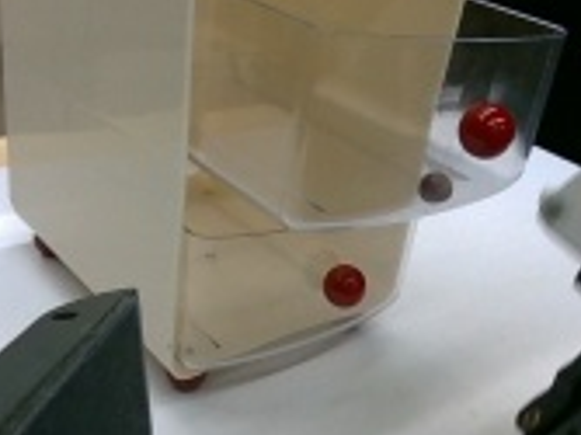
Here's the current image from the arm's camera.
how far between the red ball knob at [485, 130] and point [447, 186]
[mm] Answer: About 23 mm, straight-line.
Work out how far the red ball knob at [485, 130] is from the camera's viewpoint. [mm] Answer: It's roughly 232 mm from the lens.
Find the depth of point [502, 419]. [mm] Answer: Depth: 325 mm.
Between point [335, 19] and point [373, 50], which is nearer the lens? Answer: Point [373, 50] is in front.
